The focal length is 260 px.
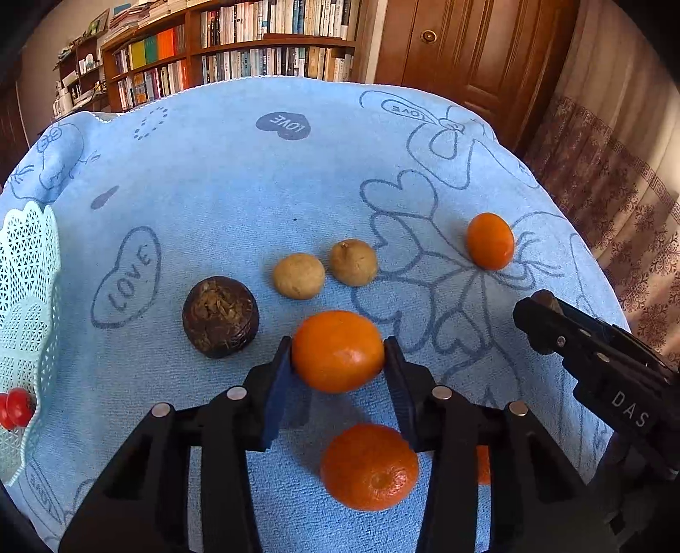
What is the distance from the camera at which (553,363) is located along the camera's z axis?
133mm

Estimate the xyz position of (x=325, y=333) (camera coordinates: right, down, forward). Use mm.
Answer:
(-5, 22, 103)

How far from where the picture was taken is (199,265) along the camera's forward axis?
14.7 cm

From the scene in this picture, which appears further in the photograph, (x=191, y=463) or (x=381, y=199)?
(x=381, y=199)

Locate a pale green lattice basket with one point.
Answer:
(26,298)

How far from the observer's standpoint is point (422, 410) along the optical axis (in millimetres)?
72

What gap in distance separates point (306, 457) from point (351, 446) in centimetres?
3.1

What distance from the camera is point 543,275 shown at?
181mm

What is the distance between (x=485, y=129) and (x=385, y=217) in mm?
343

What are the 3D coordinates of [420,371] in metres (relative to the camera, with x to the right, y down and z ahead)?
(0.031, 0.035, 0.091)

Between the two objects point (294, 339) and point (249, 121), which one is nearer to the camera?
point (294, 339)

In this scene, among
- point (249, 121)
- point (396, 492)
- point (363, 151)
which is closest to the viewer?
point (396, 492)

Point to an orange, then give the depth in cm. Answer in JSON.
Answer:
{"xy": [338, 351], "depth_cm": 10.0}

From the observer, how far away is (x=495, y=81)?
77.1 centimetres

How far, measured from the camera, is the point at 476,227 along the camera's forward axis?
16.6 cm

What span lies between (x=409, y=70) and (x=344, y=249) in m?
1.222

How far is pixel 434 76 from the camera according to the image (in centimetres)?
86.0

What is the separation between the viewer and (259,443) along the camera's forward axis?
0.063m

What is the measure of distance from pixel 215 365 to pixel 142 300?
6.6 centimetres

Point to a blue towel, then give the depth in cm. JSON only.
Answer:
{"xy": [238, 179], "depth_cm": 19.5}
